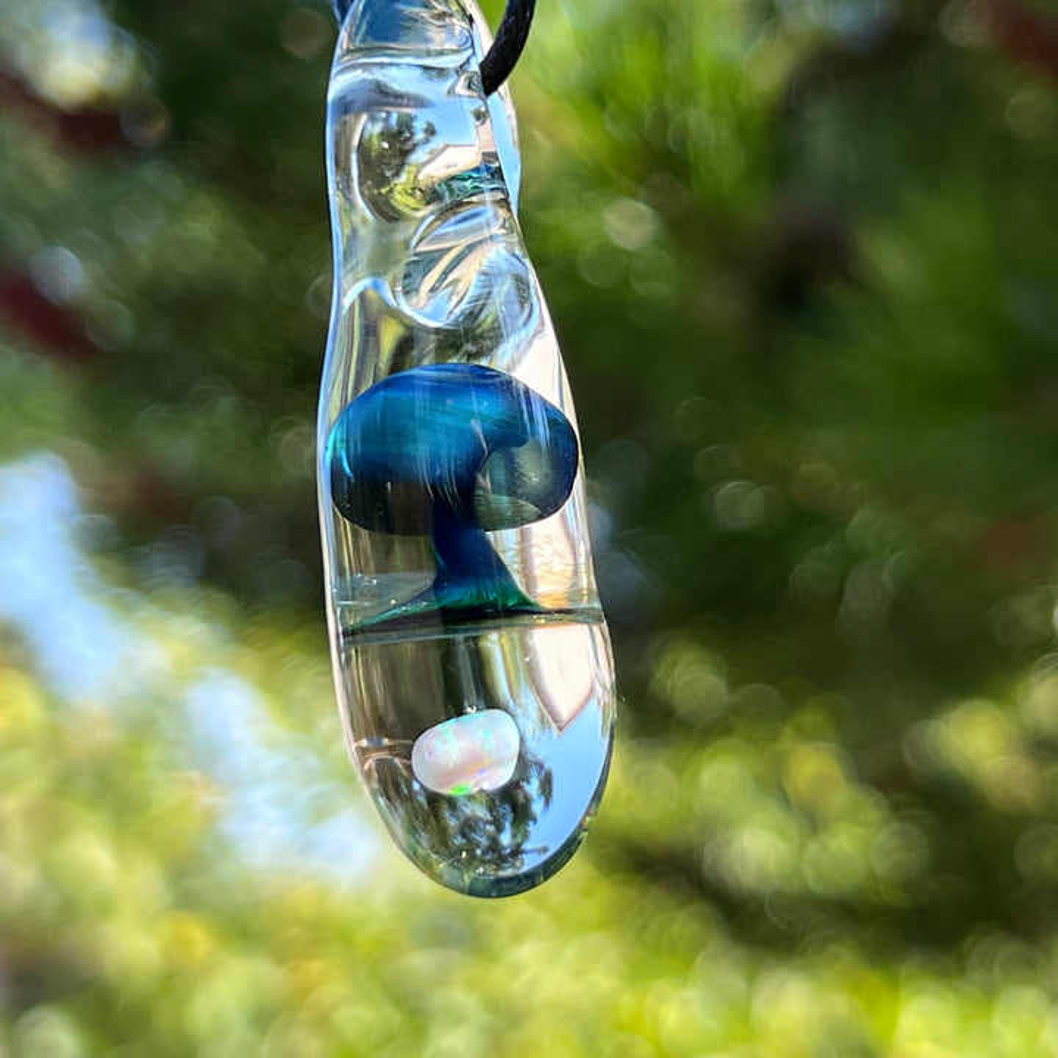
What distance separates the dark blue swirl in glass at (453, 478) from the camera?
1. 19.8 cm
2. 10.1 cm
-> 2
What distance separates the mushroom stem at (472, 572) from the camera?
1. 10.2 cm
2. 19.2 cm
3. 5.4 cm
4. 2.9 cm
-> 1
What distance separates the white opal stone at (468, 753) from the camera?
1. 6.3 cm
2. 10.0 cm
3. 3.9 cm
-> 2
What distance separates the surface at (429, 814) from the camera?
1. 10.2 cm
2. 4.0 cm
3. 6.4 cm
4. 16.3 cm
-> 1
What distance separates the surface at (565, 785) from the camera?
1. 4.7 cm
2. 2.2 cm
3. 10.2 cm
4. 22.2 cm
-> 3
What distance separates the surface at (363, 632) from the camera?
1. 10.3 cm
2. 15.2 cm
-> 1
